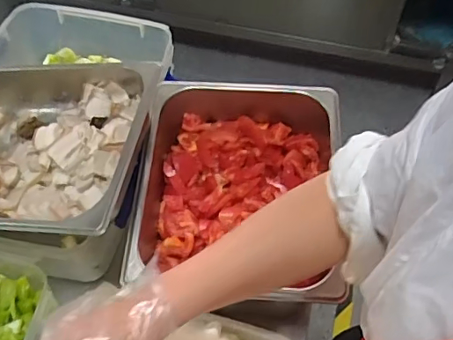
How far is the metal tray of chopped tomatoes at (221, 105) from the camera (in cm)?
73.6
